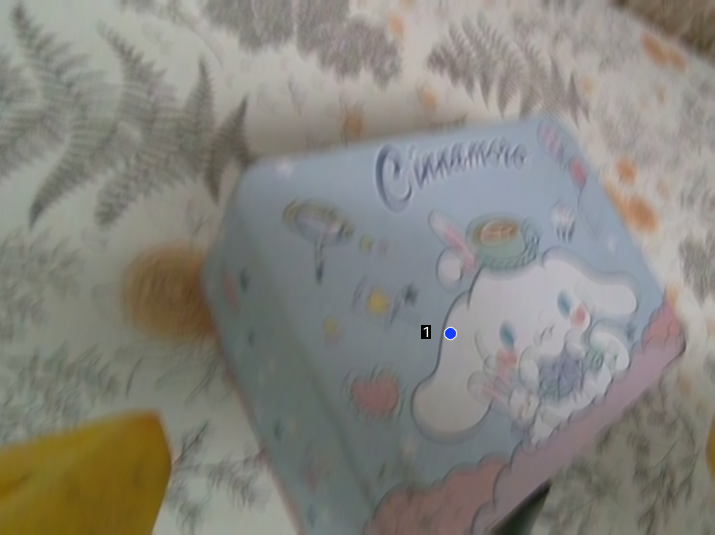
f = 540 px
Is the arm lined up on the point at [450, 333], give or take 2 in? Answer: yes
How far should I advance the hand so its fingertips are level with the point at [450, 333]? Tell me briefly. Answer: The point at [450, 333] is 3.1 in ahead.
